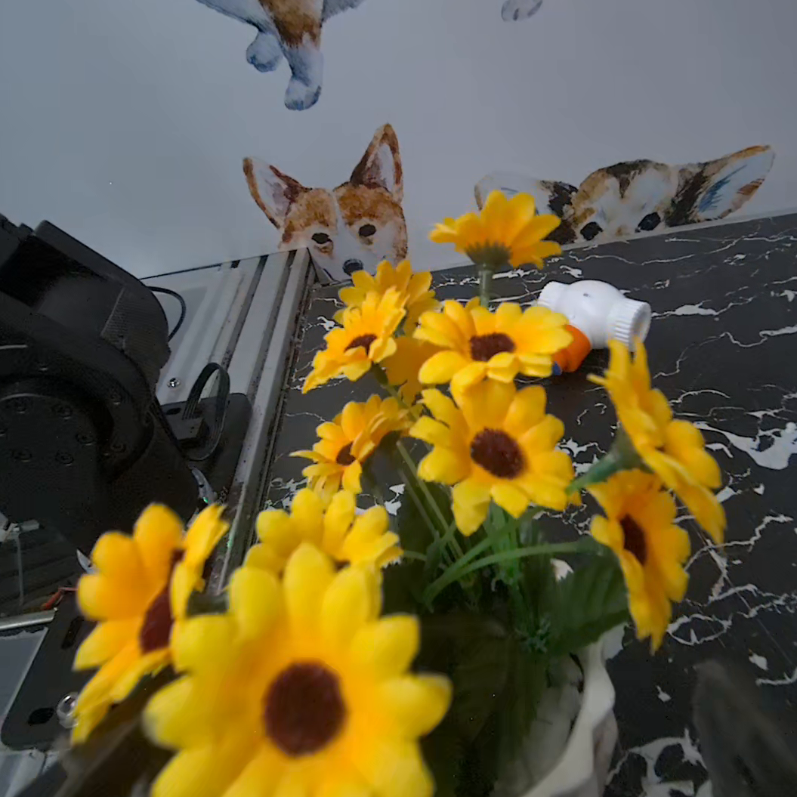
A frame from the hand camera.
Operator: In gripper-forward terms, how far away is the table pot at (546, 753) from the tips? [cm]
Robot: 1.6 centimeters.
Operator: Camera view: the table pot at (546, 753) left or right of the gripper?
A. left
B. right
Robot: B. right
